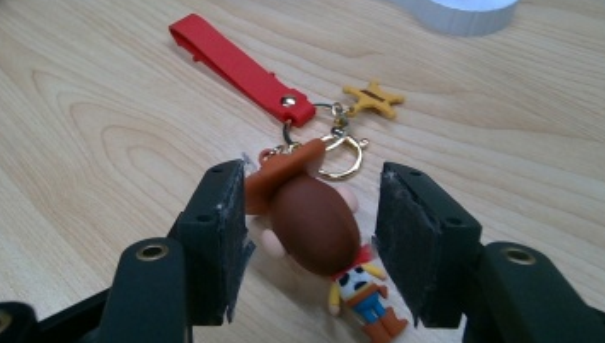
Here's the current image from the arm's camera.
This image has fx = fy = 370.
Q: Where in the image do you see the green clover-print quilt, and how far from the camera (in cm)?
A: Not found.
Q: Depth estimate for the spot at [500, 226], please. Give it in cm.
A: 14.4cm.
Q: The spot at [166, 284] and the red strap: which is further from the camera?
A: The red strap.
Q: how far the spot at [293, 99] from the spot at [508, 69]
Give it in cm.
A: 11.4cm.
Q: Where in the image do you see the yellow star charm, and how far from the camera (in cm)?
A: [374, 101], 17.5cm
